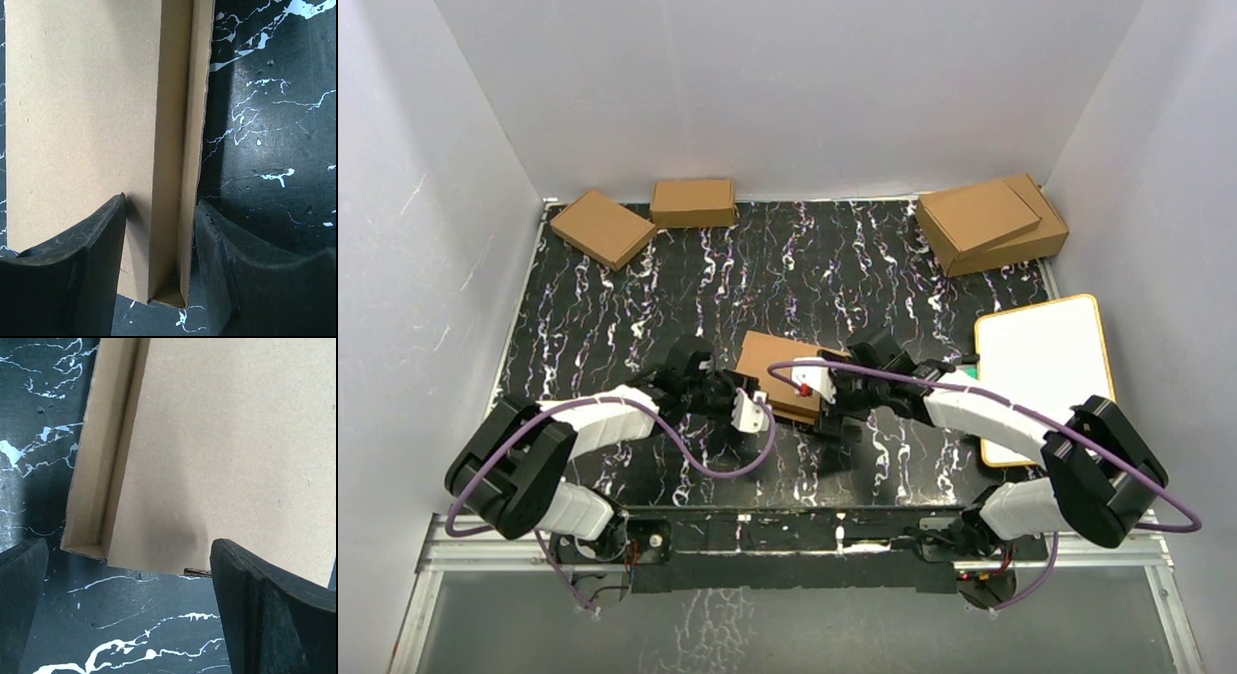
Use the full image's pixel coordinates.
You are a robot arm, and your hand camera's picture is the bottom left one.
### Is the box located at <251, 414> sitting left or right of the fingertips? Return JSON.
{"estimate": "right"}

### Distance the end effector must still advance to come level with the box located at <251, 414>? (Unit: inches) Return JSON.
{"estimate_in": 2.2}

